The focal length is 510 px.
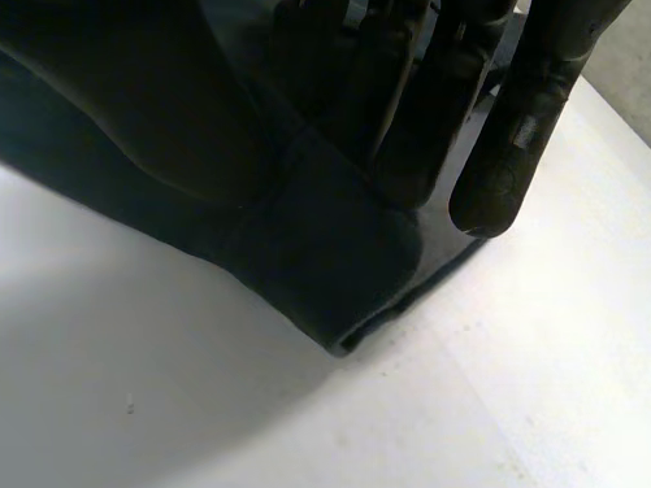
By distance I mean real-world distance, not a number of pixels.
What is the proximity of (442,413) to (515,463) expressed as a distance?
1.16 inches

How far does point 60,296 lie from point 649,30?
0.667m

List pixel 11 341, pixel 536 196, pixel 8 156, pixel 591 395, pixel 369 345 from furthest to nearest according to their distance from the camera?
pixel 536 196 > pixel 591 395 > pixel 369 345 > pixel 8 156 > pixel 11 341

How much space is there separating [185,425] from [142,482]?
14mm

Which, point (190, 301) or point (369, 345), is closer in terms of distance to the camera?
point (190, 301)

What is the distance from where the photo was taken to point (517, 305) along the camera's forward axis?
21.2 centimetres

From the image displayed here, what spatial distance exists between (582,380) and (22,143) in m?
0.212

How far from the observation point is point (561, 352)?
0.210 meters

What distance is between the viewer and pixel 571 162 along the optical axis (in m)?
0.369

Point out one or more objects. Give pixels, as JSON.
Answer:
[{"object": "shorts", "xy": [320, 242]}]

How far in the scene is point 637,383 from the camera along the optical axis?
23.1cm

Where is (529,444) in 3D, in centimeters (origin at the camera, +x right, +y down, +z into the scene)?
(6.6, 6.5, 16.7)

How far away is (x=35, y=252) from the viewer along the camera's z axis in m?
0.114

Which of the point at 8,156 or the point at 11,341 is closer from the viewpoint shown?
the point at 11,341

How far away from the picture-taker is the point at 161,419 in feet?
0.353

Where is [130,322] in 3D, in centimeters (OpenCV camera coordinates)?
(-4.4, 1.8, 11.6)

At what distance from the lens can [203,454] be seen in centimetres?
10.8

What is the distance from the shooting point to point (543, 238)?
262 mm
